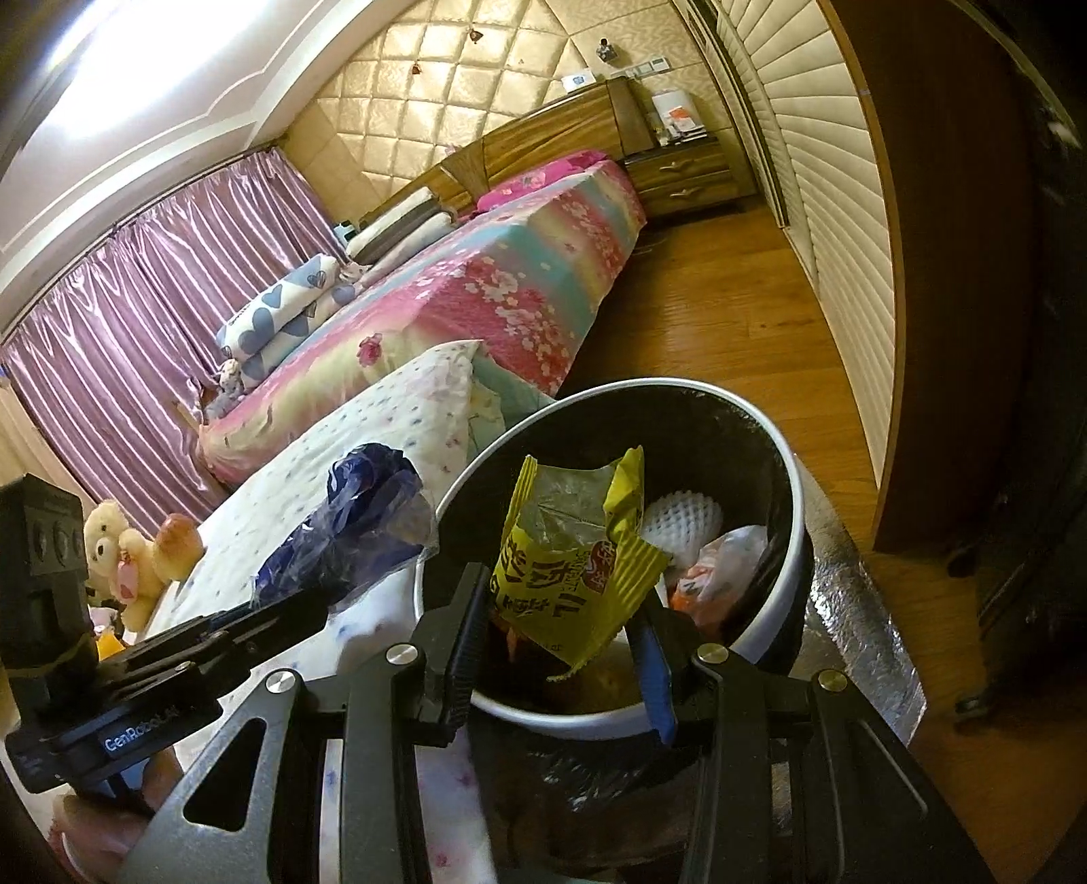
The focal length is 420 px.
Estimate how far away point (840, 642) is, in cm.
26.3
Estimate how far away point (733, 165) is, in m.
1.52
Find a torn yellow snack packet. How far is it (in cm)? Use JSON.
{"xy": [575, 569], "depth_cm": 9.5}
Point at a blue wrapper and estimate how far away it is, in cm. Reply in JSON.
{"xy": [375, 520], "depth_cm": 16.8}
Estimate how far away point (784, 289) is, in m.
1.02
